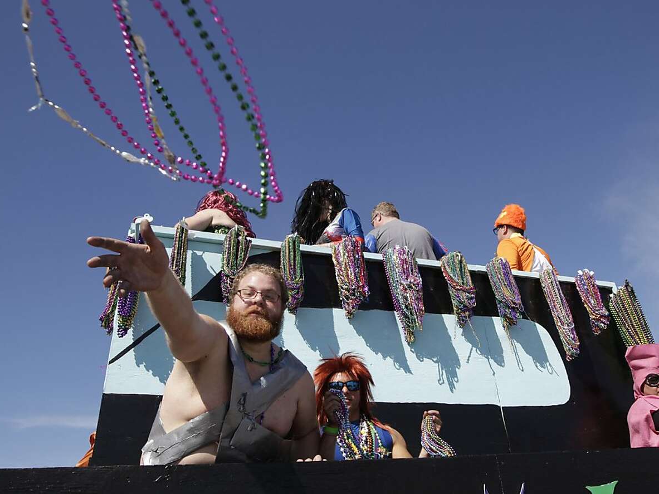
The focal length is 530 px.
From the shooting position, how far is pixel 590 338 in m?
4.49

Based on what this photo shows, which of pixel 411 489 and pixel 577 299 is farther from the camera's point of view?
pixel 577 299

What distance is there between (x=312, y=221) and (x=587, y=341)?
2632mm

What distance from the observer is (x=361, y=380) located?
3.05 m

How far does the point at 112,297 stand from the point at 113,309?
8 centimetres

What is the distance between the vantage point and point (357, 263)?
3.88 metres

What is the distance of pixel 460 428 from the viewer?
3.66 metres

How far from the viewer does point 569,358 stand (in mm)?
4271

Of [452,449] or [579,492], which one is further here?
[452,449]

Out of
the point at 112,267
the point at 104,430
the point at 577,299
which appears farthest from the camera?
the point at 577,299

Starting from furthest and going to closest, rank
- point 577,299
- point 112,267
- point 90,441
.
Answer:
point 577,299 > point 90,441 > point 112,267

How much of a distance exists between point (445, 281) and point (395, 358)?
2.78 ft

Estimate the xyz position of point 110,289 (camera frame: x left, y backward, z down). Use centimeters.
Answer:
(138, -333, 27)

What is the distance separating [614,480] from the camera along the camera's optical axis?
6.53ft

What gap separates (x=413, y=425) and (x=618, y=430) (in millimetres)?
1818

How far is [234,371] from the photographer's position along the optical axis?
6.63 ft

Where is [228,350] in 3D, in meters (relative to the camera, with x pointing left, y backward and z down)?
(0.39, -2.07, 0.40)

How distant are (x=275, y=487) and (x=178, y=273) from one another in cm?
204

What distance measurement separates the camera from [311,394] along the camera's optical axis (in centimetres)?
233

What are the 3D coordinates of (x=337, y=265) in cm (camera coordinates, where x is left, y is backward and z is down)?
(-6, -387, 13)

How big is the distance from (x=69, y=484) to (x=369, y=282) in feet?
8.93

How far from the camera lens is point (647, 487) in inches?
80.2

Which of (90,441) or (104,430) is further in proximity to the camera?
(90,441)
